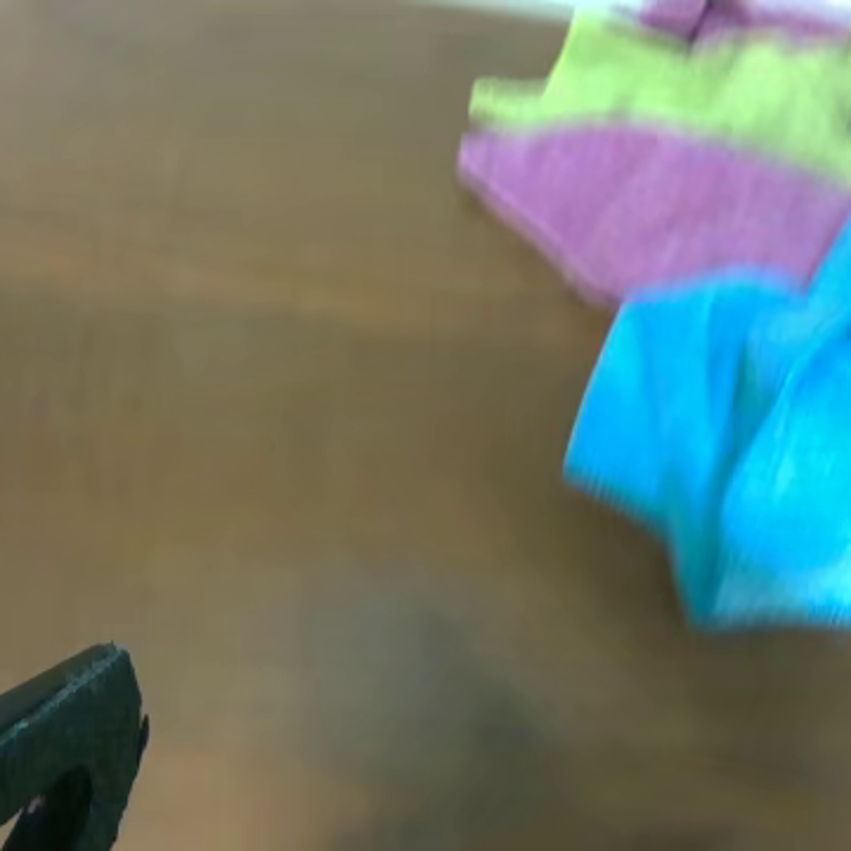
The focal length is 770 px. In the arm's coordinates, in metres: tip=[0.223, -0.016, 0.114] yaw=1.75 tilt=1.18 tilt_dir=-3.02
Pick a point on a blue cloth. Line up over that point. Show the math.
Blue cloth: at (797, 417)
Spot straight below the gripper: below the picture
Error right in the picture: about 0.101 m
Error up in the picture: about 0.123 m
Picture right, in the arm's axes = (cos(yaw), sin(yaw)) = (cos(1.75), sin(1.75)) = (-0.178, 0.984)
Picture up, in the arm's axes = (-sin(yaw), cos(yaw)) = (-0.984, -0.178)
Move = error right * picture right + error up * picture up = 0.101 * (-0.178, 0.984) + 0.123 * (-0.984, -0.178) = (-0.139, 0.077) m
New position = tip + move = (0.223, -0.016) + (-0.139, 0.077) = (0.084, 0.061) m
Length of the move = sqrt((-0.139)^2 + 0.077^2) = 0.159 m
Lined up before the move (within 0.02 m)? 0.159 >= 0.02, so no
